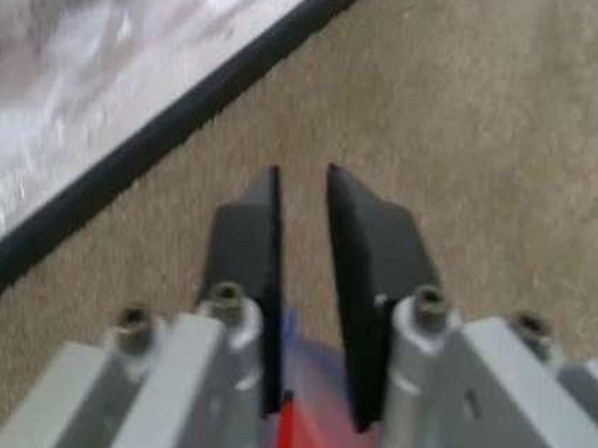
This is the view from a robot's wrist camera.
* **the baseboard located at 216,90 observed depth:** 424 mm
* **distance from point 368,17 to the baseboard located at 216,90:** 197 mm
* **proximity winner point 145,42 vs point 368,17:** Point 145,42
* **measured depth of point 169,7:** 221 mm
* **point 353,64 depth from viewpoint:** 497 mm
* **camera range to point 13,245:** 359 mm
